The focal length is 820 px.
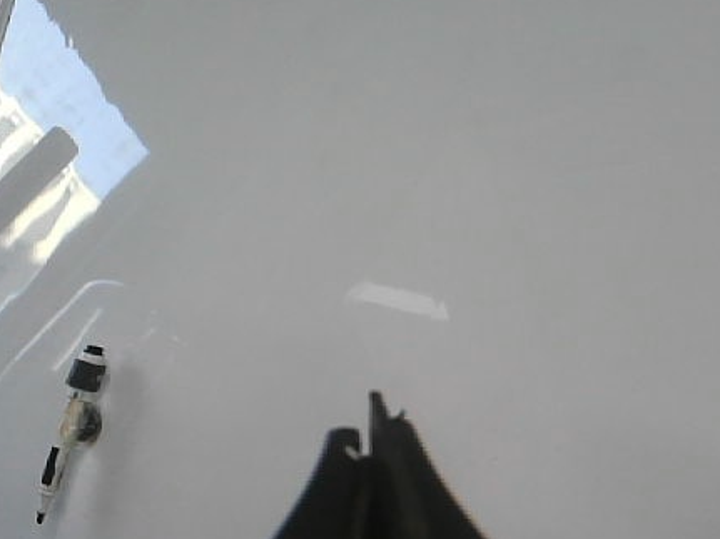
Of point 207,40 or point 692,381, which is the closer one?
point 692,381

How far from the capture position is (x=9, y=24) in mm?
836

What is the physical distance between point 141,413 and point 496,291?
30.2 cm

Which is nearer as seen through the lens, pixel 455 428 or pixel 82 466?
pixel 455 428

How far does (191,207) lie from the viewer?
25.41 inches

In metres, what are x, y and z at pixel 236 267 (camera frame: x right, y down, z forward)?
(-0.092, -0.001, 0.609)

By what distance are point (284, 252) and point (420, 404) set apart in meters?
0.15

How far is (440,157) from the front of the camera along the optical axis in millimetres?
531

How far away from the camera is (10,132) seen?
79.9cm

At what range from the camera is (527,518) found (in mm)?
459

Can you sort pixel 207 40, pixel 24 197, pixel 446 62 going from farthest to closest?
1. pixel 24 197
2. pixel 207 40
3. pixel 446 62

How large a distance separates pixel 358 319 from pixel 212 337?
12.7cm

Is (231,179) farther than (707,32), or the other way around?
(231,179)

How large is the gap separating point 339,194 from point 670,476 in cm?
27.5

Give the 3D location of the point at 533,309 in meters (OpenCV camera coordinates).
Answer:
(0.101, 0.023, 0.479)

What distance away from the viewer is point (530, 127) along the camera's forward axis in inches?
19.67

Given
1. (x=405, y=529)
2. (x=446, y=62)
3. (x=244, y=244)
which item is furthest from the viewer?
(x=244, y=244)

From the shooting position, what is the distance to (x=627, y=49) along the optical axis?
1.556 ft

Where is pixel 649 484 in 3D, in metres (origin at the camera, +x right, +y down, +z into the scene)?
(0.149, 0.111, 0.428)

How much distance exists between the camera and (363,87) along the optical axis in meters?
0.57

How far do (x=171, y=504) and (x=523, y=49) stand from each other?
398 mm

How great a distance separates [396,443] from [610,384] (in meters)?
0.36

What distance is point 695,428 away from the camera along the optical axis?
0.42 m
